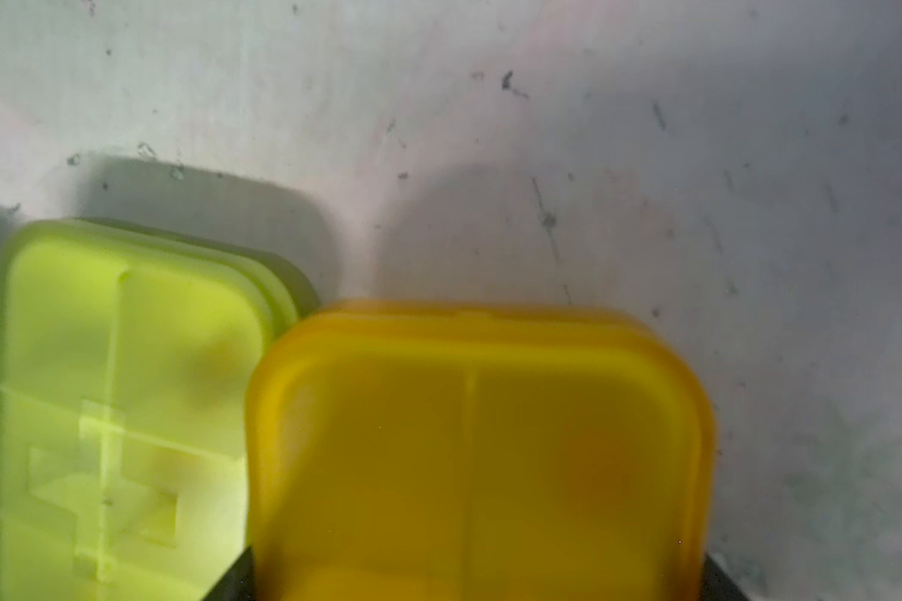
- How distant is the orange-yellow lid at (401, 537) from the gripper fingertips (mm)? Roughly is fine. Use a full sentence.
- The orange-yellow lid at (401, 537) lies roughly 23mm from the fingertips.
